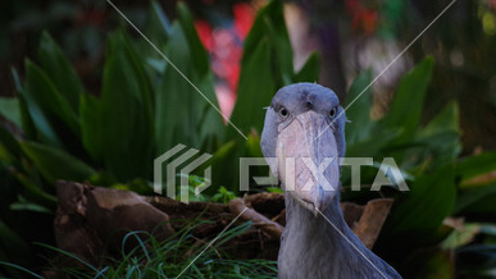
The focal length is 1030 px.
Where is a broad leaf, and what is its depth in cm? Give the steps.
Pixel: (124, 113)
Edges: (121, 32), (128, 179)
Span in the image = √((128 − 121)² + (179 − 32)²) = 147 px
Physical span ≈ 41.2 cm
Depth = focal length × physical span ÷ span in the image = 1030 × 41.2 ÷ 147 = 288.7 cm
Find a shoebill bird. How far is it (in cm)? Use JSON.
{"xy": [332, 255], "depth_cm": 193.7}
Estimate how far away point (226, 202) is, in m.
2.399
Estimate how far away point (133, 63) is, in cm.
290.8
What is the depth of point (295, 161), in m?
1.780
